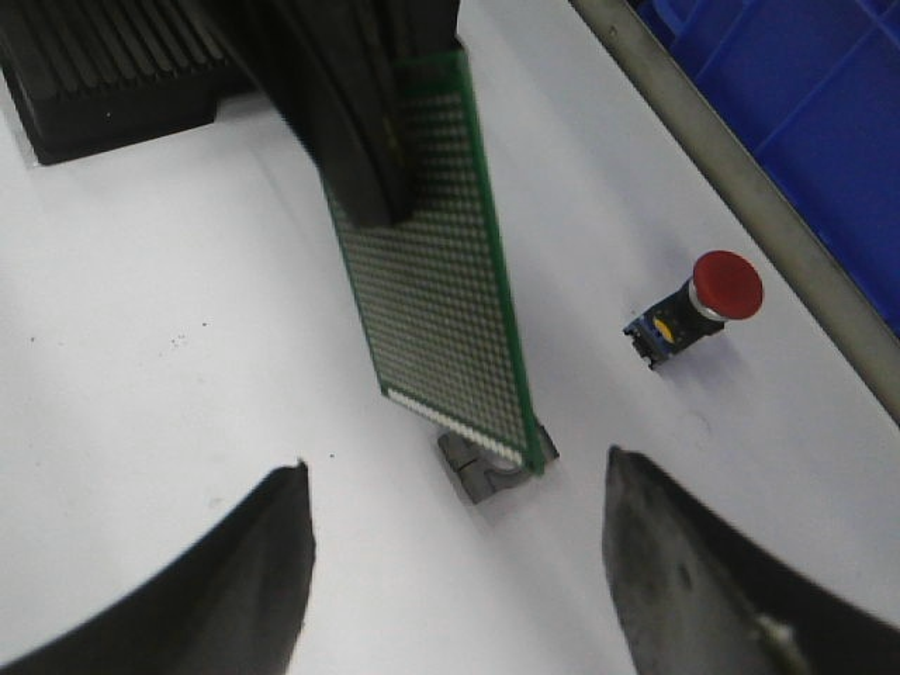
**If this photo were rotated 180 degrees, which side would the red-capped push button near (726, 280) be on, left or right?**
Left.

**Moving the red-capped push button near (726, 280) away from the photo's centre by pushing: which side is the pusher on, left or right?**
Left.

